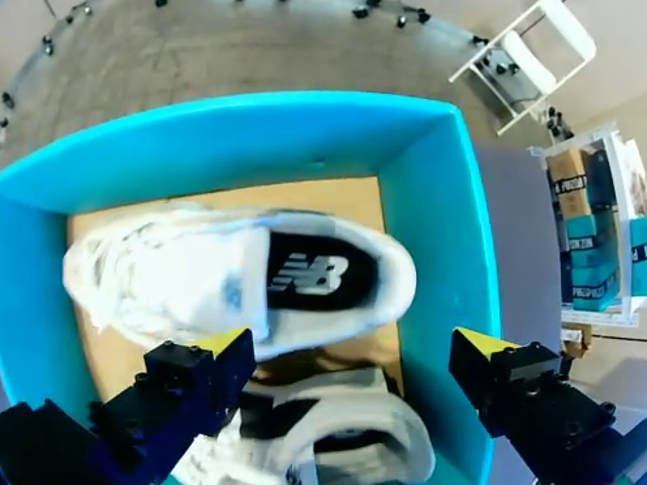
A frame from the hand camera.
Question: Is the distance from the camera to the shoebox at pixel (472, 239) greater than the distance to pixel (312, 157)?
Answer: nope

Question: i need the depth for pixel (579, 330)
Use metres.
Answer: 1.014 metres

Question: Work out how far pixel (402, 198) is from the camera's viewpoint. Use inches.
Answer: 8.8 inches

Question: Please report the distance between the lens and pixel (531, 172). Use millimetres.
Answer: 329 millimetres

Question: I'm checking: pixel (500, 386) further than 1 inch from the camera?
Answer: yep

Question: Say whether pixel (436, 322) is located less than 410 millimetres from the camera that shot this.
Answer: yep

